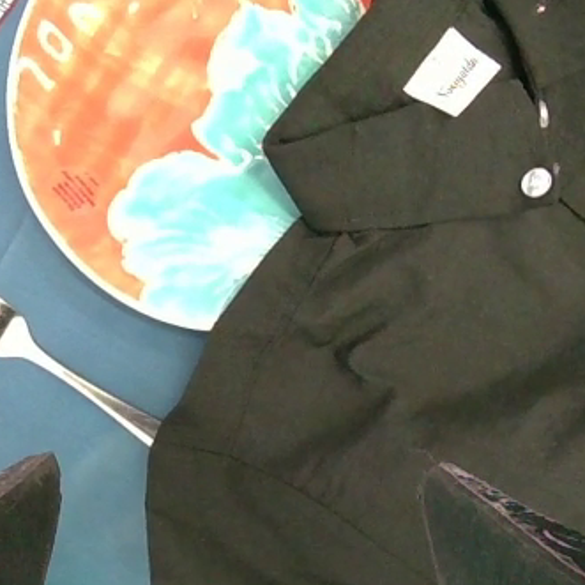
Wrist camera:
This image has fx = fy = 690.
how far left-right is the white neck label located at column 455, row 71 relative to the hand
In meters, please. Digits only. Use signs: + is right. 0.084
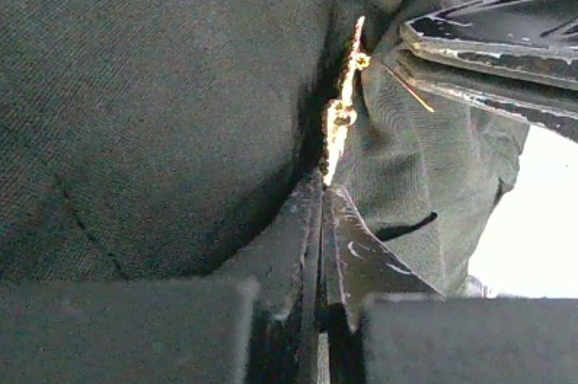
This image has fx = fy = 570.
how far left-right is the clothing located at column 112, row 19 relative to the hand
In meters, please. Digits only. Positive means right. -0.031
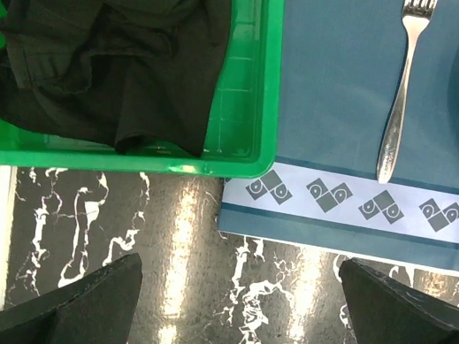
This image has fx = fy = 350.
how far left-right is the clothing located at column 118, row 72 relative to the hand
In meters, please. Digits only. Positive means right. -0.109
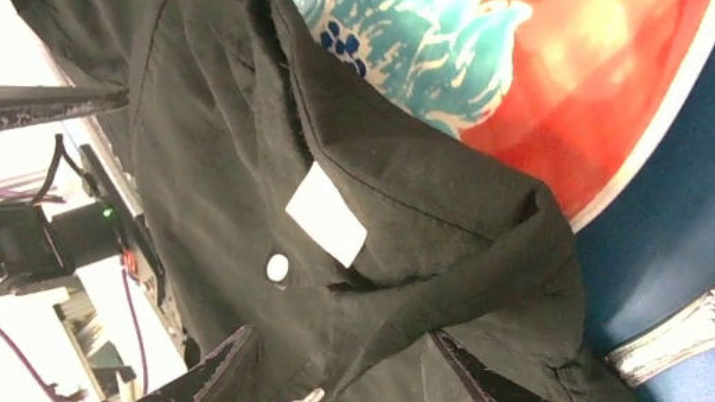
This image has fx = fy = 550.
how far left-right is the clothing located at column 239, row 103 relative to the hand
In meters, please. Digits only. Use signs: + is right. -0.044
